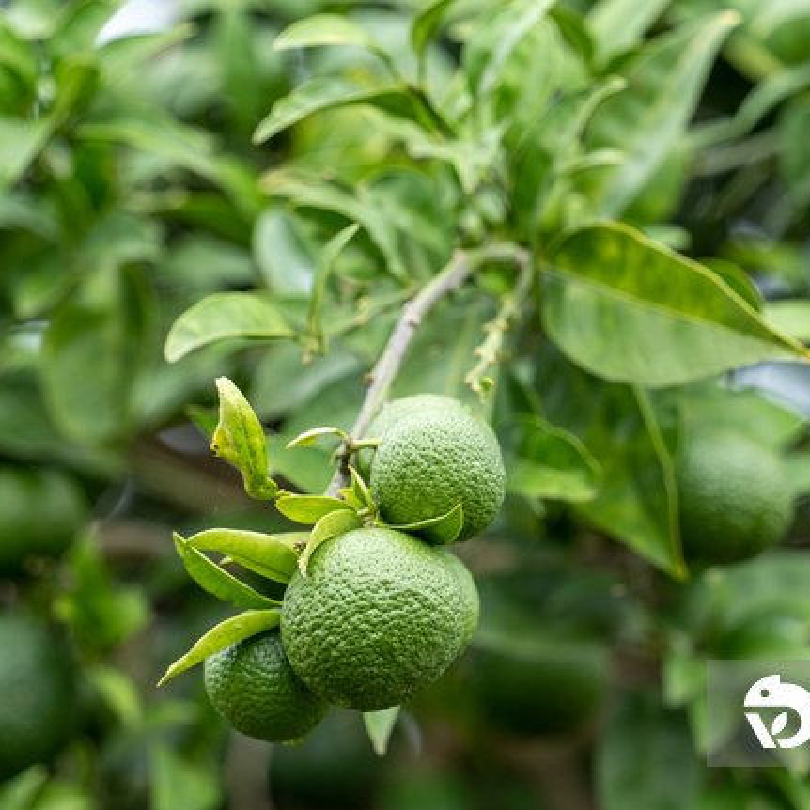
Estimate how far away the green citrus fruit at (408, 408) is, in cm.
65.7
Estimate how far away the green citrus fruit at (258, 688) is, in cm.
63.9
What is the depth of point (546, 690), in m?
0.87
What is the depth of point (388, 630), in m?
0.62
